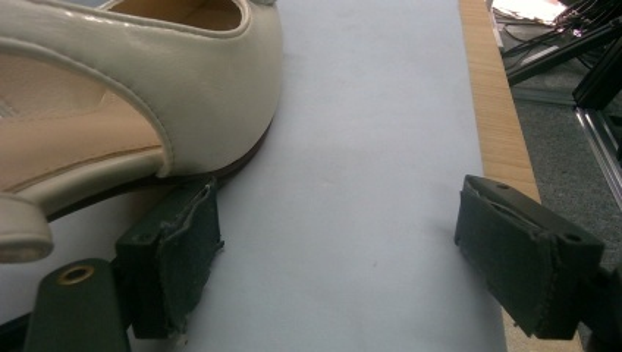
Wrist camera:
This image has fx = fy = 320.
1. Of pixel (x=330, y=34) and the beige slingback shoe @ (x=147, y=94), which is a longer way from the camera?
Options: the beige slingback shoe @ (x=147, y=94) | pixel (x=330, y=34)
pixel (x=330, y=34)
2. Of pixel (x=578, y=19) and pixel (x=329, y=229), which is a longer way from the camera?
Options: pixel (x=329, y=229) | pixel (x=578, y=19)
pixel (x=578, y=19)
3. Of pixel (x=517, y=44) and pixel (x=583, y=140), which is a longer way from the camera?
Options: pixel (x=517, y=44) | pixel (x=583, y=140)
pixel (x=517, y=44)
